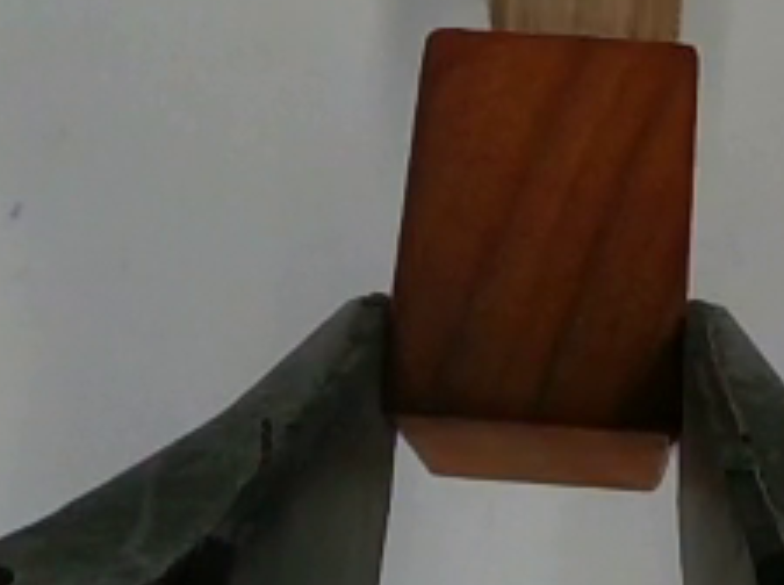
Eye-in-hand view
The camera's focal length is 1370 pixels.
Operator: How long does the reddish-brown block @ (552, 147) measure from end to end, in centimetres? Round it. Use a full sentence.
Robot: The actual length of the reddish-brown block @ (552, 147) is close to 5 centimetres.
Operator: For a two-finger grasp, how wide is the reddish-brown block @ (552, 147), in centimetres? Round it. Use a full sentence.
Robot: Measured across, the reddish-brown block @ (552, 147) comes to 3 centimetres.
Operator: What's the depth of the reddish-brown block @ (552, 147) in this frame, in centimetres? Round it. Use a full sentence.
Robot: Relative to the camera, the reddish-brown block @ (552, 147) sits at a depth of 14 centimetres.
